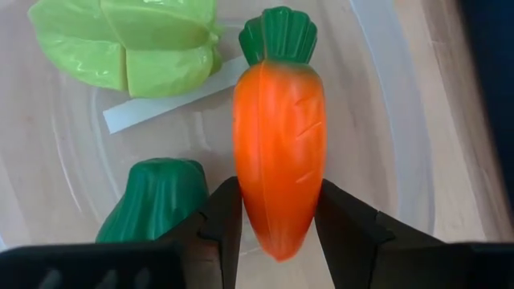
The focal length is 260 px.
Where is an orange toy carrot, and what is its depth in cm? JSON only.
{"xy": [279, 99], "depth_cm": 9.0}
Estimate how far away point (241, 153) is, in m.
0.095
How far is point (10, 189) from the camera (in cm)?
14.3
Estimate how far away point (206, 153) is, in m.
0.135
